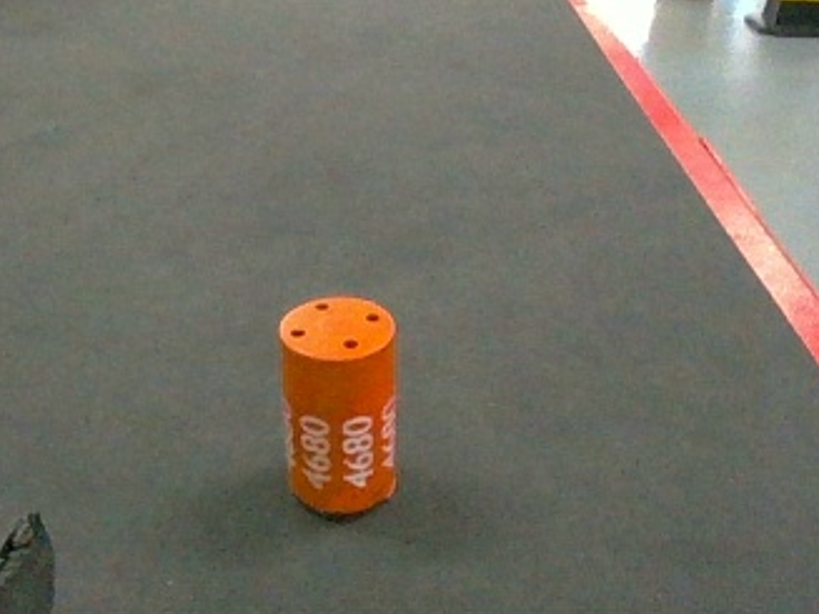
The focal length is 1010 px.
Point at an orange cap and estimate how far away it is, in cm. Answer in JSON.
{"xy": [339, 342], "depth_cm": 37.5}
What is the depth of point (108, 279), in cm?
58.8
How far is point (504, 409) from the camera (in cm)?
46.8
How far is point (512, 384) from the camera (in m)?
0.488
